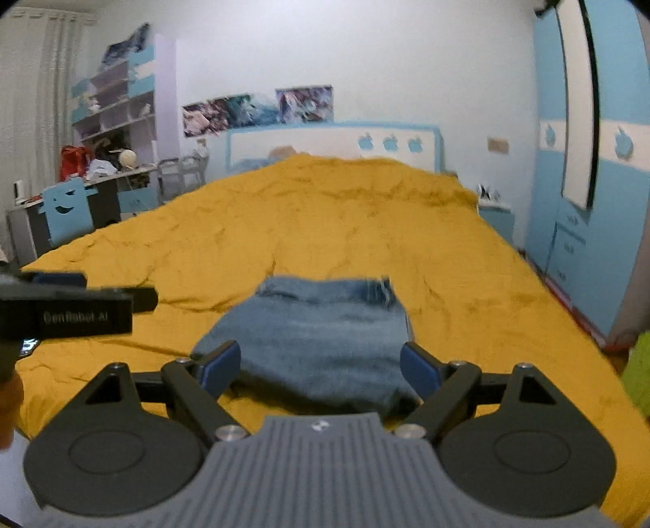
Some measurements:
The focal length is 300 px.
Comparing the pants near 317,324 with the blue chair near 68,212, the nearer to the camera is the pants.
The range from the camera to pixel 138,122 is 7.3 ft.
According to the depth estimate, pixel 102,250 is 2.8 ft from the camera.
